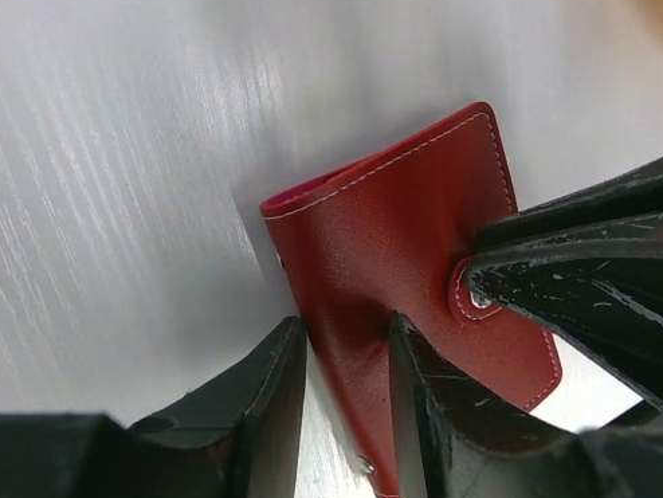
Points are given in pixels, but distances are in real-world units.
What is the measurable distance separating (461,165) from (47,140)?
0.106 metres

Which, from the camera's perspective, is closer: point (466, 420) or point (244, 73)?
point (466, 420)

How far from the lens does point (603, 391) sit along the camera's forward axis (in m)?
0.227

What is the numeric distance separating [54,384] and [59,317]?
0.017 metres

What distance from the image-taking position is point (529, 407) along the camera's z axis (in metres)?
0.183

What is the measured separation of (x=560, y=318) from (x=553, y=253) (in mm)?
21

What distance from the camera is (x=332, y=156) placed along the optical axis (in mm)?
146

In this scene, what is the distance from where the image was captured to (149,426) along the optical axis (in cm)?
7.2

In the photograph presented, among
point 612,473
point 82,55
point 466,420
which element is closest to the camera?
point 612,473

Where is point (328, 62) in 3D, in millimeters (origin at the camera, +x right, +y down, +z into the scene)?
(-1, -50, 141)

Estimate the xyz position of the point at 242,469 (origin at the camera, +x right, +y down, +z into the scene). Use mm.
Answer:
(-11, 27, 63)

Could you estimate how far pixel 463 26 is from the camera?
15.8cm

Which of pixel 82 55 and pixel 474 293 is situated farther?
pixel 474 293

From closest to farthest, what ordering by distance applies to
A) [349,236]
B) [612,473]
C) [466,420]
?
[612,473]
[466,420]
[349,236]

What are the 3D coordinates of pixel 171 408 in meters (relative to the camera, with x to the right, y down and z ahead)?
(-0.025, 0.025, 0.082)

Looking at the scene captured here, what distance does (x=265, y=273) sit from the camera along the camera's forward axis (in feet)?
0.470

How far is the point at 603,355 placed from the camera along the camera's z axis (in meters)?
0.129

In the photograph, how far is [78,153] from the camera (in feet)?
0.386

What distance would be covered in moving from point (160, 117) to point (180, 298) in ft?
0.147

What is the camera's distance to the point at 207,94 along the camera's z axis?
0.420 feet

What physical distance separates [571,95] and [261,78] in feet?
0.379

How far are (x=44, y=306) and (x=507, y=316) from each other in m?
0.131
